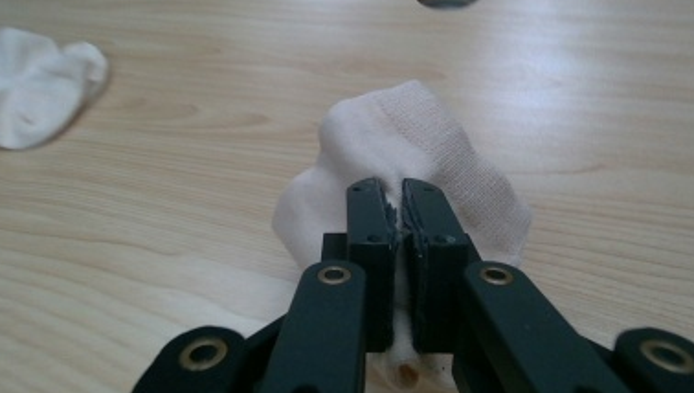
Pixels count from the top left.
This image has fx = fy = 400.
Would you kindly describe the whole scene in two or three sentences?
A black robotic gripper reaches in from the bottom of the view, with its jaws close together at a pale, crumpled piece of fabric. Another whitish fabric item lies at the left edge, and part of a dark object shows at the top. Everything is set against a light surface with a wood-grain pattern.
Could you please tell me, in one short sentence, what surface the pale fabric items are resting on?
They are resting on a light wood-grain surface.
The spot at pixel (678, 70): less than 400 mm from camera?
yes
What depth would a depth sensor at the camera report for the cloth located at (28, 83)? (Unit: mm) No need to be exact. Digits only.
266
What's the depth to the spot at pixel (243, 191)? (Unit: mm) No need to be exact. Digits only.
206
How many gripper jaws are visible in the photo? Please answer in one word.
Two
